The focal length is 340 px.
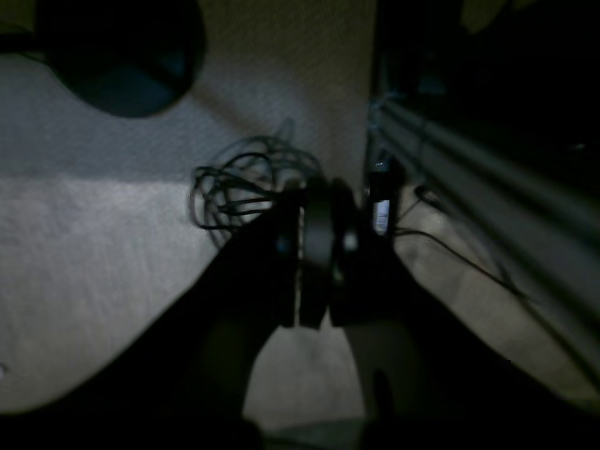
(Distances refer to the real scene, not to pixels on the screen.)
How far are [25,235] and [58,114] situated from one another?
0.331 ft

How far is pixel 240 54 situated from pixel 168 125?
0.206 feet

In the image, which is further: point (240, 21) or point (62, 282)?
point (62, 282)

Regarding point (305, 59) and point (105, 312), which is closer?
point (305, 59)

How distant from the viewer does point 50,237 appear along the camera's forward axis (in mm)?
256

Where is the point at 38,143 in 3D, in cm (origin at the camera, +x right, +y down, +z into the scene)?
(-16.7, -5.2, 22.5)

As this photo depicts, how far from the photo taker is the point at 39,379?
32.9cm

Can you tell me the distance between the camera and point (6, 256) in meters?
0.266

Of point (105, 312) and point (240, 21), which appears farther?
point (105, 312)

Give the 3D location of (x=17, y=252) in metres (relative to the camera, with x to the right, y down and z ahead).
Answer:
(-0.211, 0.020, 0.263)

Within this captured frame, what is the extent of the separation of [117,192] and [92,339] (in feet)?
0.482

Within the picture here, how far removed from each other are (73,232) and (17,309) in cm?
10.2

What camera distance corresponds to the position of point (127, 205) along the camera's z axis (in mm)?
241

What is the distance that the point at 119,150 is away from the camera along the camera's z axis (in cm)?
22.4

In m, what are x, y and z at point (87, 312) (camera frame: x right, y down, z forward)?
(-0.173, 0.072, 0.286)

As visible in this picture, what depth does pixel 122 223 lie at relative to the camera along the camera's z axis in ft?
0.813

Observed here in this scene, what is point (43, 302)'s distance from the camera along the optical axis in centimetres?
28.4

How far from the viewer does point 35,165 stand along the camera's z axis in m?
0.232

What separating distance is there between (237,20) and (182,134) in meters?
0.074

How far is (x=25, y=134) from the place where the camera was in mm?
222

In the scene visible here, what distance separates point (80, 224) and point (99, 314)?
0.082 m
